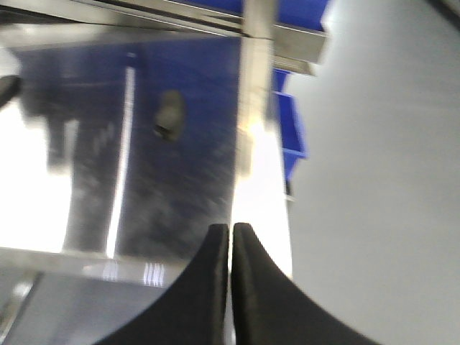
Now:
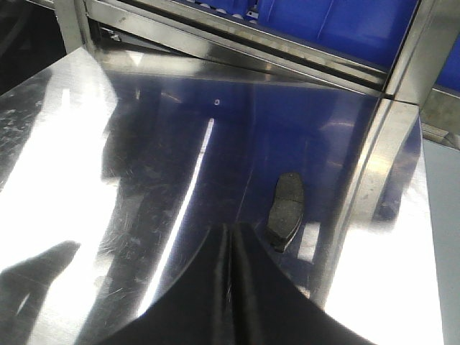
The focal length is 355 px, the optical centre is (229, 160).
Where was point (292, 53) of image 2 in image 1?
[165, 10]
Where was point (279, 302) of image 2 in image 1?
on the gripper
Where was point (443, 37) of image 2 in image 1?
out of view
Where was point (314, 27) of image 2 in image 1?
out of view
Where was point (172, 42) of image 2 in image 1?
[60, 10]
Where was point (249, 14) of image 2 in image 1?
out of view
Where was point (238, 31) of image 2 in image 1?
out of view
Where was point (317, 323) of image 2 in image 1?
on the gripper
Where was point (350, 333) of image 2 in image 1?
on the gripper
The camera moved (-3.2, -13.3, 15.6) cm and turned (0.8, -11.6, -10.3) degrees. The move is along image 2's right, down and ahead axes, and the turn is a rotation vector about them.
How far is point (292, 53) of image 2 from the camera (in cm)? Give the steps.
Same point in image 1: (165, 10)
Lens distortion: small
Corrected for the turn = (165, 10) rotated by (-0.8, 11.6, 10.3) degrees = (264, 15)
Shift in y = 15 - 53 = -38 px
Pixels from centre = 15 - 160 = -145 px
Depth = (focal length * move down - pixels from centre * move ahead) / shift = (355 * (-13.3) - (-145) * 15.6) / (-38) = (-4721.5 - (-2262)) / (-38) = -2459.5 / (-38) = 64.7 cm
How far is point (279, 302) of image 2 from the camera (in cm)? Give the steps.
Same point in image 1: it moves with the camera, so can't triangulate
Depth by eye ≈ 7.6 cm
